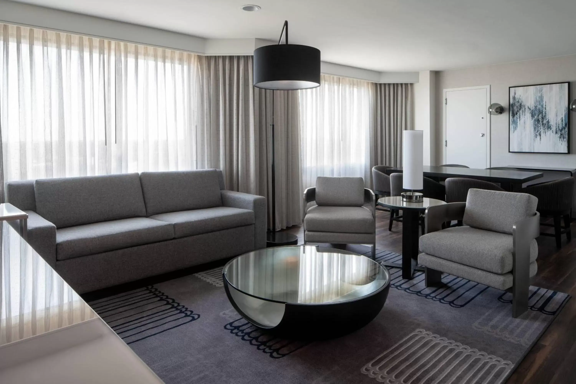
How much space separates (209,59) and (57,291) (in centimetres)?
430

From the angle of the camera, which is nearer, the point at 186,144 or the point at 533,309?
the point at 533,309

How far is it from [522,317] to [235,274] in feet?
6.22

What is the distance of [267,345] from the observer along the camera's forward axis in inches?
93.3

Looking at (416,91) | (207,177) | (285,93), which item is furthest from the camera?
(416,91)

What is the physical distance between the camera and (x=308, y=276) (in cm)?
267

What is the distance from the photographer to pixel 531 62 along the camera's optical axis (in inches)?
244

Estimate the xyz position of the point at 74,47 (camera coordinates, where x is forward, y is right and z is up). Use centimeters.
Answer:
(390, -199, 135)

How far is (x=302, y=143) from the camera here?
602 cm

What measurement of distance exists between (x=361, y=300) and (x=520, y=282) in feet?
4.01

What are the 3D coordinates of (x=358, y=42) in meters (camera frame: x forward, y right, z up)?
(5.02, 0.85, 1.80)

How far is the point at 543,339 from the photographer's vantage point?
242 centimetres

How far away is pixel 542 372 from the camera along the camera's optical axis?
2.08 metres

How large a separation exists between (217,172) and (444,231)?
252 centimetres

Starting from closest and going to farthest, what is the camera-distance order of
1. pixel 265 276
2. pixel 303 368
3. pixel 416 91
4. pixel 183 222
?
pixel 303 368
pixel 265 276
pixel 183 222
pixel 416 91

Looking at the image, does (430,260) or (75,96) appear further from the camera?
(75,96)

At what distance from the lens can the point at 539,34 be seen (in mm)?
4660

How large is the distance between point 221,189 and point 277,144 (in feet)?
3.53

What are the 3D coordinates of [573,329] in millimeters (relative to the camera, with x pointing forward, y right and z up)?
(2535, 1736, -836)

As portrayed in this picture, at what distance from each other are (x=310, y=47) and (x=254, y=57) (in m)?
0.43

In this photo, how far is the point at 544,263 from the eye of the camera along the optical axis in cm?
388

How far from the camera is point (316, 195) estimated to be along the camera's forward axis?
4.52m

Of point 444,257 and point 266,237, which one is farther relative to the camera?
point 266,237
